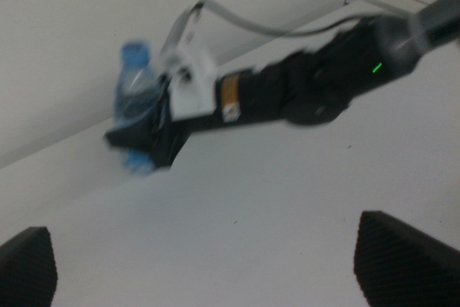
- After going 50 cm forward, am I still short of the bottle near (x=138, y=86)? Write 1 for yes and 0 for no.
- 0
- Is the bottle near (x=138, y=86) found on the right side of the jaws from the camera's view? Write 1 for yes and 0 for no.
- 0
